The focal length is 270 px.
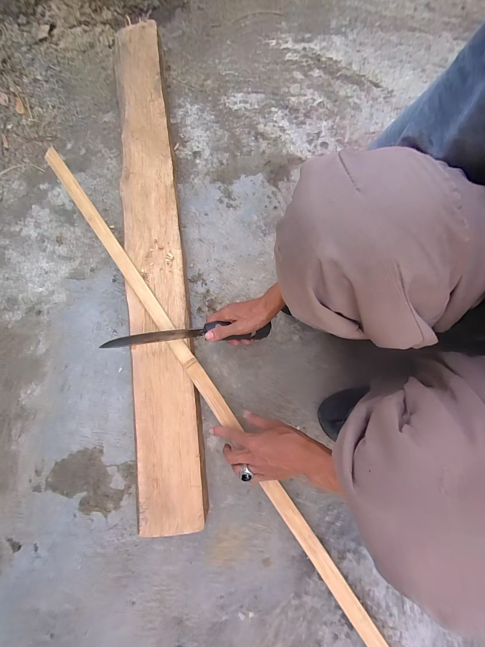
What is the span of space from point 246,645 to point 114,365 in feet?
1.80

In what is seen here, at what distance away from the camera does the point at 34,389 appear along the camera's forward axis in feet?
1.77

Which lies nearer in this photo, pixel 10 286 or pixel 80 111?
pixel 10 286

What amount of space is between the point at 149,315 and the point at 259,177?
16.39 inches

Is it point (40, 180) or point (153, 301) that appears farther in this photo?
point (40, 180)

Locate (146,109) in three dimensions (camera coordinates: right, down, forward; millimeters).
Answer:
(-221, -489, 584)

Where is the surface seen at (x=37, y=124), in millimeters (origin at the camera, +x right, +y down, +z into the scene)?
(-518, -502, 627)

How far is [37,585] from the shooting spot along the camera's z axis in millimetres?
481

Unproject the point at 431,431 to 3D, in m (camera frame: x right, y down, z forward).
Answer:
(0.118, 0.068, 0.179)

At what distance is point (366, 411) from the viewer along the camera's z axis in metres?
0.26

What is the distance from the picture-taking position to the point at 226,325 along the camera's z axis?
1.559 ft

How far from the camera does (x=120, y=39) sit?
0.60 metres

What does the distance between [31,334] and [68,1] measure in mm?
908

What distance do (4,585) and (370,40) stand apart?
1466 mm

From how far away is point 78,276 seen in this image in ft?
1.89

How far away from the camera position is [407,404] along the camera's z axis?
22.6cm

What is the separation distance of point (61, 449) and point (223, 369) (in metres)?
0.36

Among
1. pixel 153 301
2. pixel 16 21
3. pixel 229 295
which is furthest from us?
pixel 16 21

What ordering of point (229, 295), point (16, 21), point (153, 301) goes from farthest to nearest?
point (16, 21)
point (229, 295)
point (153, 301)

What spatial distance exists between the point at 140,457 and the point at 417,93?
1.05 meters

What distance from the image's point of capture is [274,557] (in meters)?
0.51

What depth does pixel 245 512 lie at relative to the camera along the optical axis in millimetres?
518
